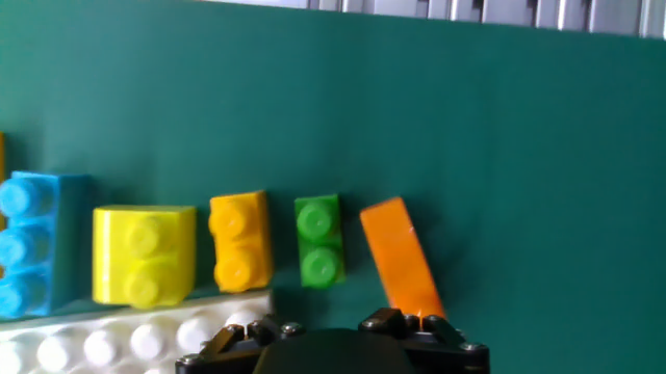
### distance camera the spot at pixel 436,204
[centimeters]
I'd estimate 35.6 centimeters.

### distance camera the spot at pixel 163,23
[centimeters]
I'd estimate 34.6 centimeters.

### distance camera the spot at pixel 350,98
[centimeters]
I'd estimate 35.0 centimeters.

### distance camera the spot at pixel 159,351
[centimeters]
I'd estimate 32.2 centimeters.

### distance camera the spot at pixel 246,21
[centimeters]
I'd estimate 34.6 centimeters.

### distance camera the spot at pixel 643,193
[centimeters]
I'd estimate 35.6 centimeters.

